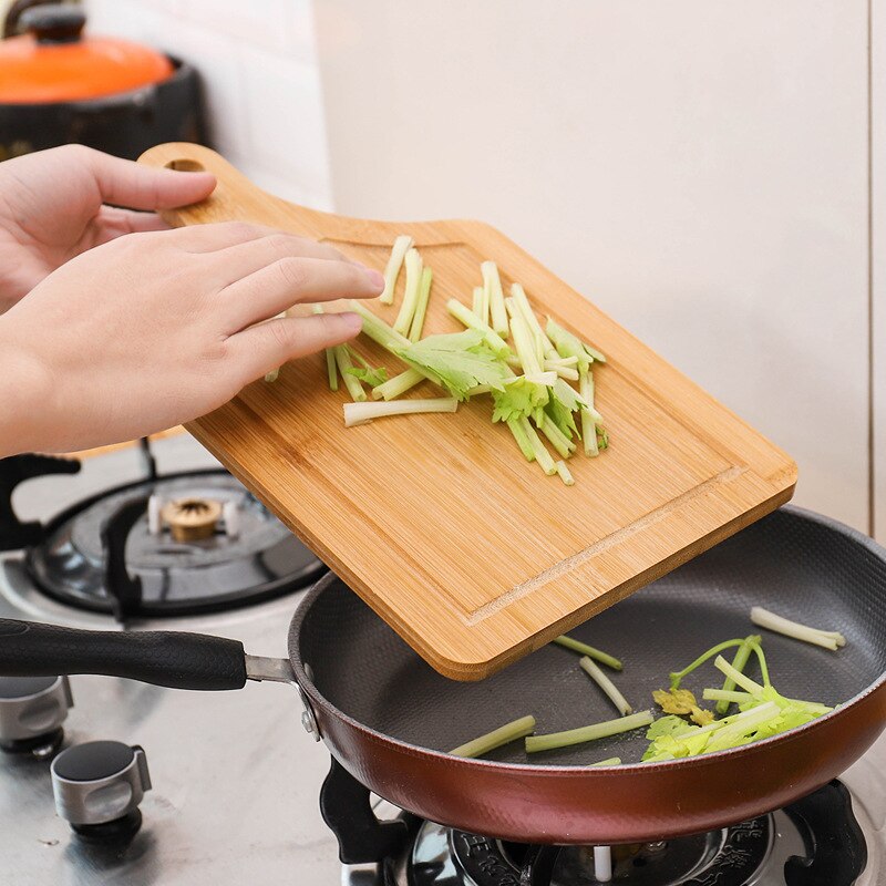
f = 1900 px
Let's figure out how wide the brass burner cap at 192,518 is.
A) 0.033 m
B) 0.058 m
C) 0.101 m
A) 0.033 m
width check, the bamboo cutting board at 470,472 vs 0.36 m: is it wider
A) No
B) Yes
A) No
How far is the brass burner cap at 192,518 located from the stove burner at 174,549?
0.020 m
